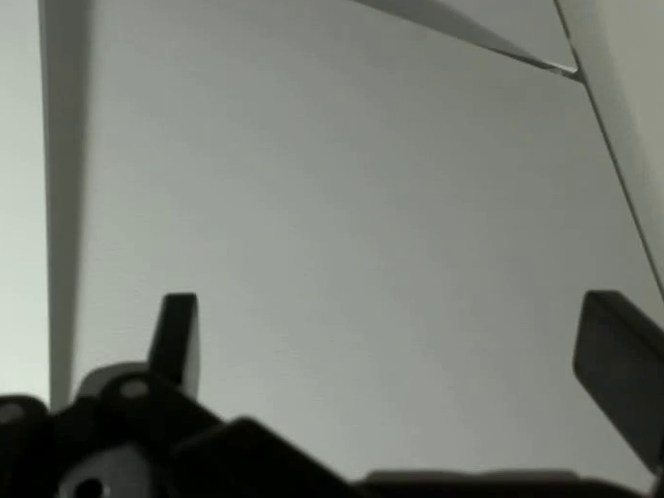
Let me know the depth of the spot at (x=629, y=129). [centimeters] Somewhere near 88.4 centimeters.
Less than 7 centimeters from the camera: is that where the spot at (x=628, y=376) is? no
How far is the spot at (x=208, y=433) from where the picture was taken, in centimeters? I'd say 9.5 centimeters.
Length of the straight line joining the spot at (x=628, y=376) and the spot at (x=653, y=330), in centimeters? roughly 1.0 centimeters
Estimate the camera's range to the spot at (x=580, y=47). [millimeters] About 947 millimeters from the camera.
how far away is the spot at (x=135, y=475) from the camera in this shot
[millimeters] I'd say 111 millimeters.
